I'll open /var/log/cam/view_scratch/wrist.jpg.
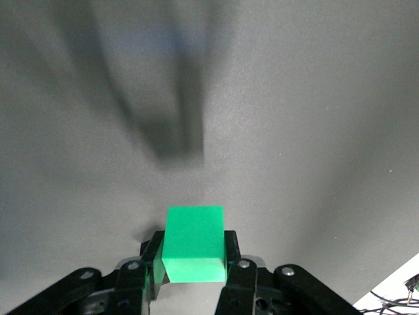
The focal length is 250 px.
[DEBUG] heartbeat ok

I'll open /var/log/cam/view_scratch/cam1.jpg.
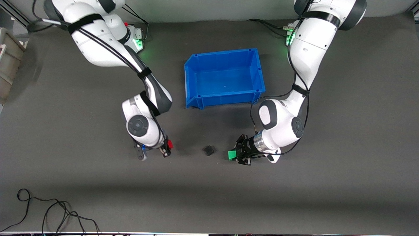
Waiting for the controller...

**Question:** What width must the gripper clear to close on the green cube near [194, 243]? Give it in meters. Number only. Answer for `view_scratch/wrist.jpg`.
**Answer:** 0.034

